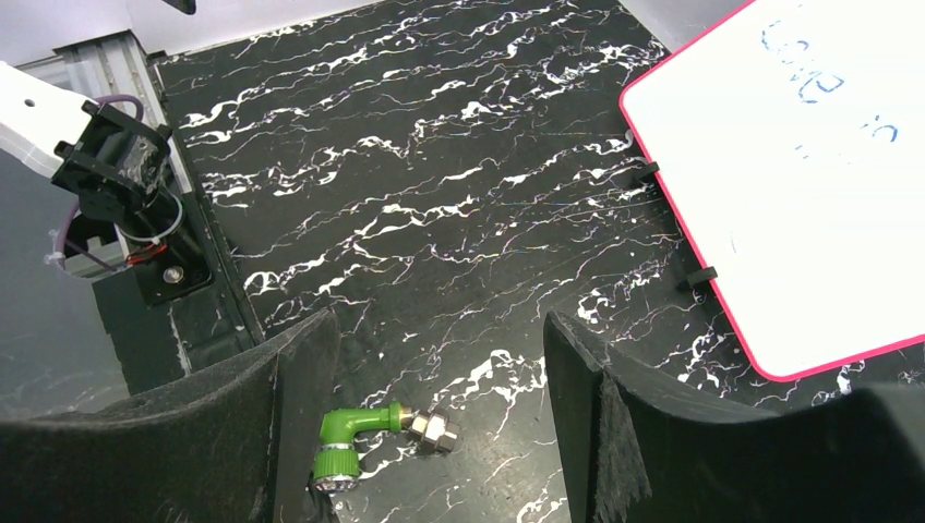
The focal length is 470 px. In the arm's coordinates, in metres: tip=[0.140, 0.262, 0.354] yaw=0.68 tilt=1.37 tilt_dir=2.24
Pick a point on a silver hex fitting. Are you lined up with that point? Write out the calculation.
Silver hex fitting: pixel (437, 433)
Spot straight below the gripper: (429, 456)
Gap right in the picture ≈ 0.007 m
Gap up in the picture ≈ 0.015 m
Picture right, in the arm's axes = (cos(yaw), sin(yaw)) = (cos(0.68), sin(0.68)) = (0.778, 0.629)
Picture up, in the arm's axes = (-sin(yaw), cos(yaw)) = (-0.629, 0.778)
Move = gap right × picture right + gap up × picture up = 0.007 × (0.778, 0.629) + 0.015 × (-0.629, 0.778) = (-0.004, 0.016) m
New position = tip + move = (0.140, 0.262) + (-0.004, 0.016) = (0.136, 0.278) m
Length of the move = √((-0.004)² + 0.016²) = 0.016 m
Lined up (within 0.02 m)? 0.016 < 0.02, so yes
